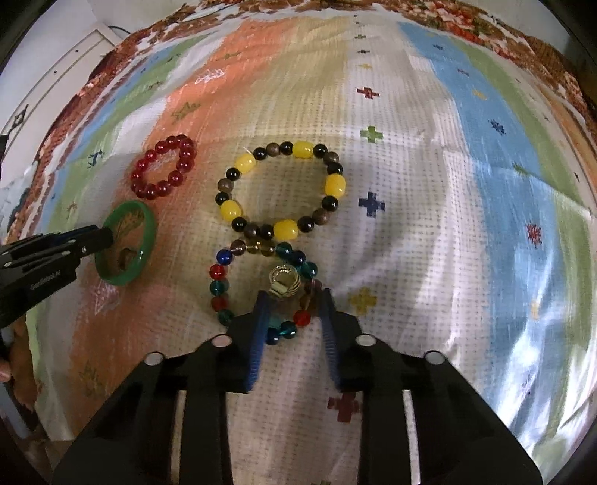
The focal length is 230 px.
please estimate depth for the surface at (x=162, y=187)
(in cm)
Answer:
It's 15.6 centimeters away.
How far does the surface at (x=285, y=356) sit from the surface at (x=315, y=144)? (in cm)
Answer:
Looks like 13.5 centimeters.
Camera distance of the surface at (x=138, y=175)? (in cm)
Answer:
It's about 16.8 centimeters away.
How much farther off is the surface at (x=336, y=88) than the surface at (x=421, y=140)? (in cm)
Answer:
3.1 centimeters more distance.
How distant is the surface at (x=336, y=88) from the surface at (x=162, y=187)? (in cm)
Answer:
About 17.2 centimeters.
